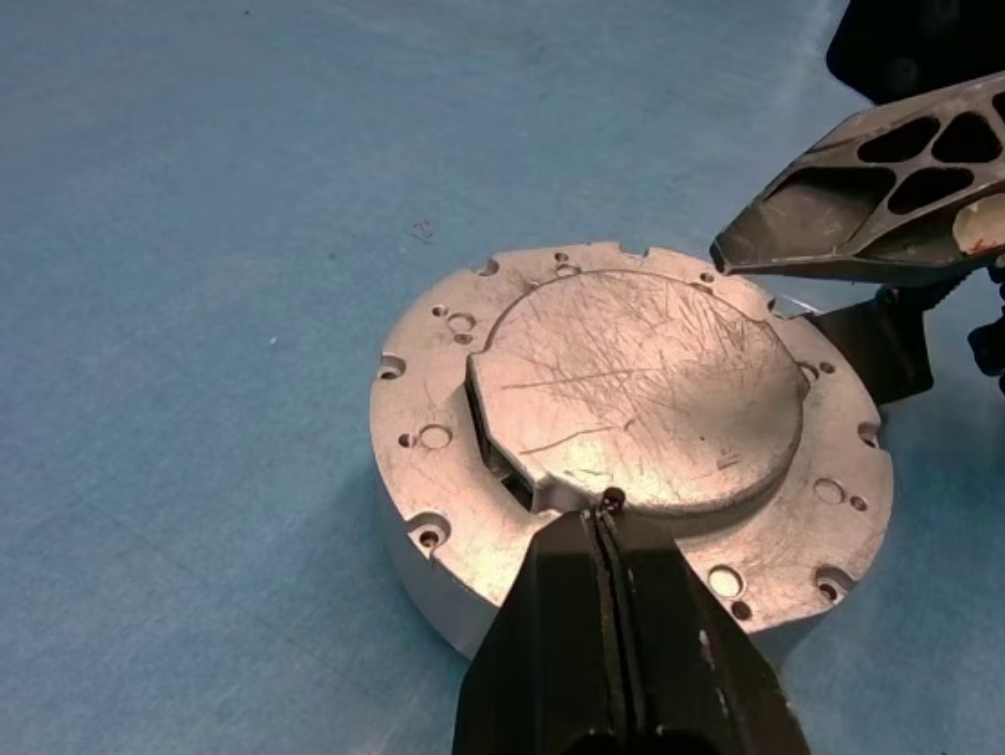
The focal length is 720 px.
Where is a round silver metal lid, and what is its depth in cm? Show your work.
Location: (553, 378)
Edges: (377, 462), (877, 419)
Span in pixels = sqrt((877 - 377)^2 + (462 - 419)^2) = 502 px
Real span ≈ 8.6 cm
Depth = focal length * real span / span in pixels = 720 * 8.6 / 502 = 12.3 cm
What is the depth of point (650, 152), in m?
0.27
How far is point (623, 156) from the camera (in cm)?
26.5
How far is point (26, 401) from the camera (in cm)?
15.5
